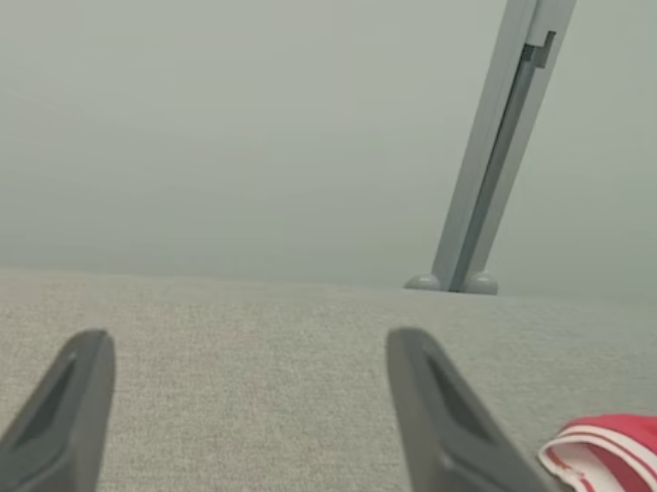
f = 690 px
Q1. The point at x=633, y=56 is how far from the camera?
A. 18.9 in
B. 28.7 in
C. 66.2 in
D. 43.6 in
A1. B

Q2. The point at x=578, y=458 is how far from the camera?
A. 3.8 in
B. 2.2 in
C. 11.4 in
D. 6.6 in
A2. C

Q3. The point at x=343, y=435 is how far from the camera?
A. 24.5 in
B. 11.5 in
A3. B

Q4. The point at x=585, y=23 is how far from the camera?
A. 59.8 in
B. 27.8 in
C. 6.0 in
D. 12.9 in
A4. B

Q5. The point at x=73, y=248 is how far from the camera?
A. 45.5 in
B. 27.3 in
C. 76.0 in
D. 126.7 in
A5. B

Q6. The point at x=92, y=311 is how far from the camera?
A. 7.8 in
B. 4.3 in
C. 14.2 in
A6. C

